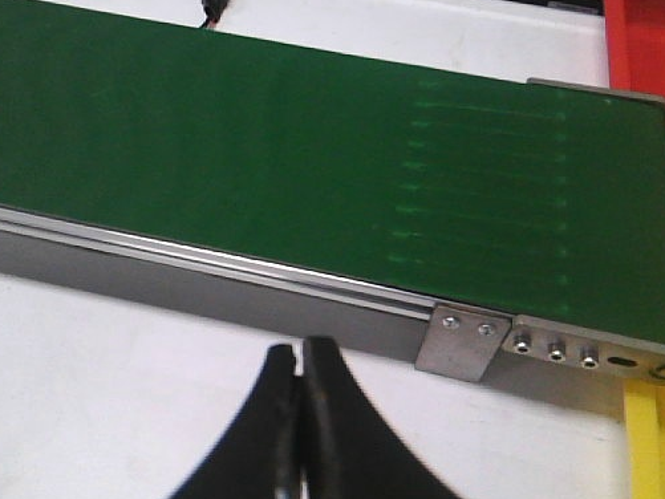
(1) Range to the belt seen at (x=209, y=137) in inches?
Solution: Estimated at 13.3in.
(2) depth of the spot at pixel (x=547, y=382)
(Unit: inches)
Solution: Somewhere near 13.8in.
(3) In this picture, how far from the camera is the spot at pixel (x=649, y=454) in inches?
Solution: Roughly 11.9in.
(4) Depth reading at the spot at pixel (x=266, y=197) in inches?
Solution: The spot at pixel (x=266, y=197) sits about 12.6in away.
(5) Estimate how far from the lens the spot at pixel (x=568, y=429) is. (Unit: inches)
Solution: It's about 13.3in away.
